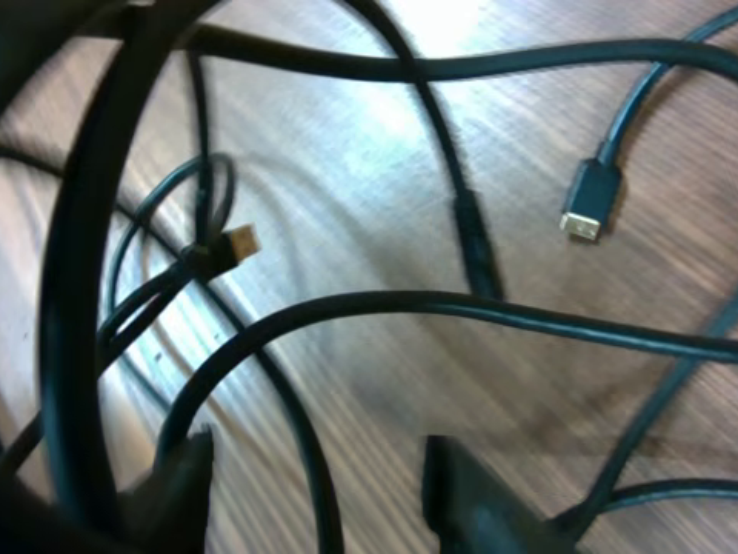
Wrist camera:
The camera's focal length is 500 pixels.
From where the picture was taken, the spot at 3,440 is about 32.2 cm away.
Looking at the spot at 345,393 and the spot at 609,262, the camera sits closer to the spot at 609,262.
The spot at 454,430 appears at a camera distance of 20.5 cm.
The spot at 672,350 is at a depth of 17.6 cm.
